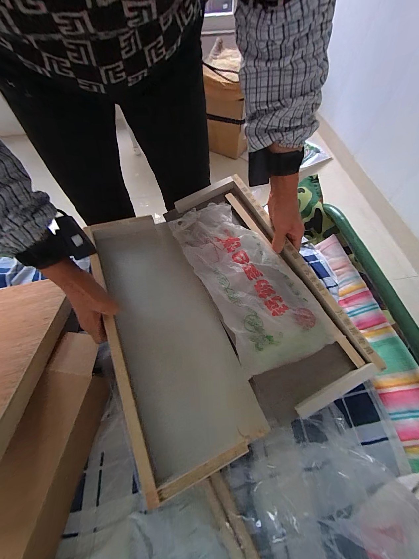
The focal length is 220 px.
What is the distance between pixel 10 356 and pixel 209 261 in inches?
14.70

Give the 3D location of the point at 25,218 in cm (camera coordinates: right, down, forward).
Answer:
(-24.1, -8.0, 29.0)

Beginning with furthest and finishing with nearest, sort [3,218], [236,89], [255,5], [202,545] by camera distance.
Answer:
1. [236,89]
2. [202,545]
3. [3,218]
4. [255,5]

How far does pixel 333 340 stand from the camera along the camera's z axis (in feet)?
1.33

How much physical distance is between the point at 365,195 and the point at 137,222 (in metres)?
1.53

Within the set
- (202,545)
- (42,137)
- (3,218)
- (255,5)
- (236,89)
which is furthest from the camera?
(236,89)

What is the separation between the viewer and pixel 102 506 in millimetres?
354

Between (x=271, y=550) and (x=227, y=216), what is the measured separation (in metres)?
0.58

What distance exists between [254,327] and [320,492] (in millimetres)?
270

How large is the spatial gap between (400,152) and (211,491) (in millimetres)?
1744

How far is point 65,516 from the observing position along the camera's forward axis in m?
0.35

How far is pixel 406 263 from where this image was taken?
1193 millimetres

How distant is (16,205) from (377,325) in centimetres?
63.2

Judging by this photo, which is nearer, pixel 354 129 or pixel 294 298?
pixel 294 298

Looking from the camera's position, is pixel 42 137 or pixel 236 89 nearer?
pixel 42 137

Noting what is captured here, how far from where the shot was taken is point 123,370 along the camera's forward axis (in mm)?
366

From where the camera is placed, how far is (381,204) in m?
1.34

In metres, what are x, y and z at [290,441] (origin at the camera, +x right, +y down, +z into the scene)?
(0.139, 0.279, 0.381)

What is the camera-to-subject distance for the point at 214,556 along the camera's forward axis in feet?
1.03

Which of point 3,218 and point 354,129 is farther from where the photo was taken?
point 354,129

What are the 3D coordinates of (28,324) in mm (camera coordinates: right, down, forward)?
(-342, 85, 419)

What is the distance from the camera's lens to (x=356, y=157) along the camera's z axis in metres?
1.45

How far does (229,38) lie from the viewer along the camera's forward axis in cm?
140.9
